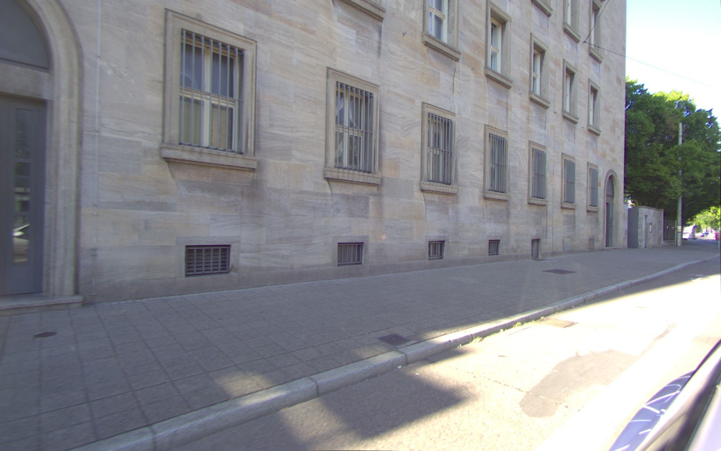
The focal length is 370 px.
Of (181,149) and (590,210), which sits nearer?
(181,149)

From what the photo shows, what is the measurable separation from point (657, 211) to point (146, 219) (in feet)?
121

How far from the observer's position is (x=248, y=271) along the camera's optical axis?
23.6ft

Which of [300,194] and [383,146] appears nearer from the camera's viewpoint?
[300,194]

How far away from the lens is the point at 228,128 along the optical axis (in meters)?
7.24

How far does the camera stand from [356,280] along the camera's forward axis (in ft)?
27.7

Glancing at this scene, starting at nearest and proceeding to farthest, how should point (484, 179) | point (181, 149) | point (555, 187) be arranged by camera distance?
point (181, 149), point (484, 179), point (555, 187)

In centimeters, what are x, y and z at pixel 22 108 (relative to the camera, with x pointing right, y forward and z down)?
(-485, 543, -159)

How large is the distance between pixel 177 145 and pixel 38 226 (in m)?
2.26

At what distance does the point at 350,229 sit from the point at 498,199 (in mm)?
6919

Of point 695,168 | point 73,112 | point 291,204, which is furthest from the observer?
point 695,168

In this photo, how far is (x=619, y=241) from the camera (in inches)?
895

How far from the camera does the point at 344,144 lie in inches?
339

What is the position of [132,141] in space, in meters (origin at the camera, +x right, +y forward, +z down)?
(-3.56, 5.94, -1.22)

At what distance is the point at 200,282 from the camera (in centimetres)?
661

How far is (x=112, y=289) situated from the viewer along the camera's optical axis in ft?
18.9

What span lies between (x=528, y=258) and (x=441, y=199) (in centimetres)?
581

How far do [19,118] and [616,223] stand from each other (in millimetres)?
27190

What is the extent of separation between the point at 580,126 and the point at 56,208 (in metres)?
20.7

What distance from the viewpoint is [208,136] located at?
702 centimetres

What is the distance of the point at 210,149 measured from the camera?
6.62 meters

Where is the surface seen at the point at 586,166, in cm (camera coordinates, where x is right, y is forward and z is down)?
(1171, 1892, -268)

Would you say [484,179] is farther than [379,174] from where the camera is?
Yes
